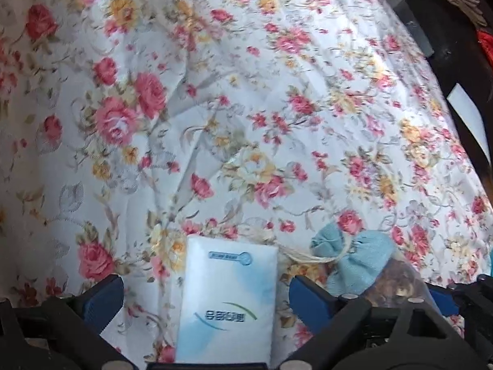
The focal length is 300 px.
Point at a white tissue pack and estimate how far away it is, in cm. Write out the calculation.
Position in the image: (228, 306)
Edges: (181, 299), (275, 308)
Size in the image = √((275 - 181)² + (308 - 299)²) = 94 px
Actual size ≈ 4.8 cm
Distance = focal length · actual size / size in the image = 300 · 4.8 / 94 = 15.3 cm
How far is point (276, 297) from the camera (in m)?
0.178
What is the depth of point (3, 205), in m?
0.110
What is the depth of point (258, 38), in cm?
25.2
